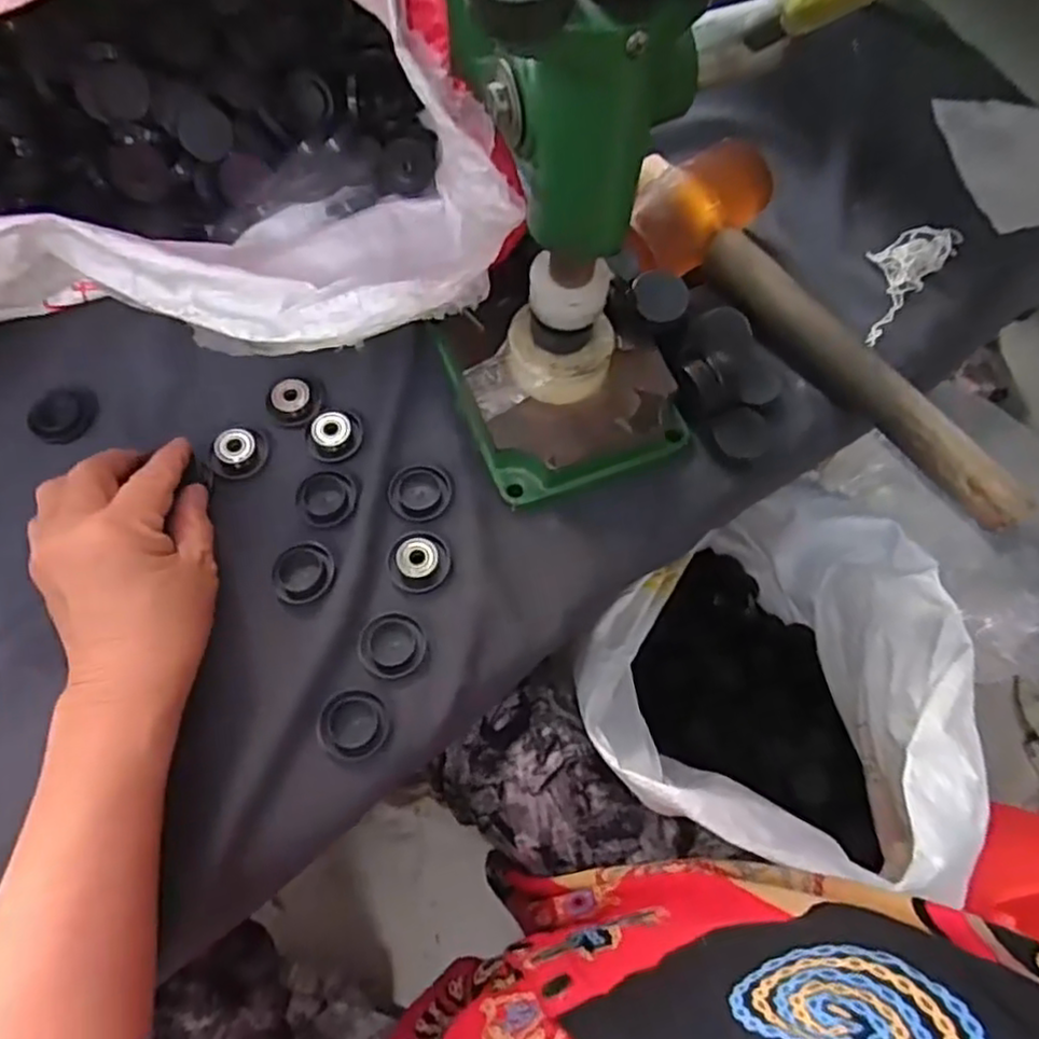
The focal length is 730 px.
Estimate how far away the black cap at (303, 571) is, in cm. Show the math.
Edges: (272, 574), (334, 574)
Physical size ~ 3.3 cm
Apparent size = 334 - 272 = 62 px
Depth = focal length * physical size / apparent size = 730 * 3.3 / 62 = 38.9 cm
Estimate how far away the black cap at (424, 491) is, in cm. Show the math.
Edges: (388, 493), (452, 493)
Physical size ~ 3.6 cm
Apparent size = 452 - 388 = 64 px
Depth = focal length * physical size / apparent size = 730 * 3.6 / 64 = 41.1 cm
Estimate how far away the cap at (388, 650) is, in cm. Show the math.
Edges: (359, 647), (426, 647)
Physical size ~ 3.4 cm
Apparent size = 426 - 359 = 67 px
Depth = focal length * physical size / apparent size = 730 * 3.4 / 67 = 37.0 cm
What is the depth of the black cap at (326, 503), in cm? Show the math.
Edges: (297, 499), (356, 499)
Physical size ~ 3.3 cm
Apparent size = 356 - 297 = 59 px
Depth = focal length * physical size / apparent size = 730 * 3.3 / 59 = 40.8 cm
